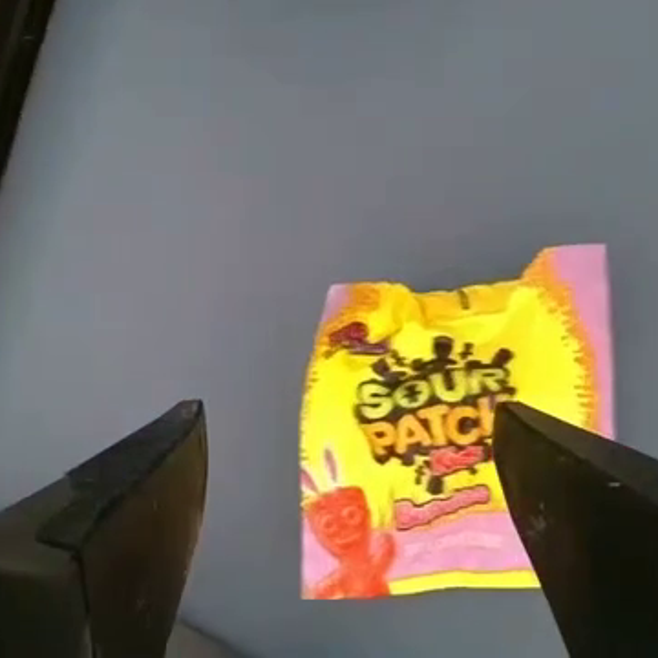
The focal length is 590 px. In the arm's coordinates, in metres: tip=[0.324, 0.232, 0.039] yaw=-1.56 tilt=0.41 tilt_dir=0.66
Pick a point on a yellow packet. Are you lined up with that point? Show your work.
Yellow packet: at (426, 355)
Spot straight below the gripper: (377, 415)
Offset right in the image ≈ 0.011 m
Offset up in the image ≈ 0.014 m
Image right, in the arm's axes = (cos(yaw), sin(yaw)) = (cos(-1.56), sin(-1.56)) = (0.011, -1.000)
Image up, in the arm's axes = (-sin(yaw), cos(yaw)) = (1.000, 0.011)
Move = offset right × image right + offset up × image up = 0.011 × (0.011, -1.000) + 0.014 × (1.000, 0.011) = (0.014, -0.011) m
Goal = tip + move = (0.324, 0.232) + (0.014, -0.011) = (0.338, 0.221) m
Distance to move = √(0.014² + (-0.011)²) = 0.018 m
Lined up (within 0.02 m)? 0.018 < 0.02, so yes
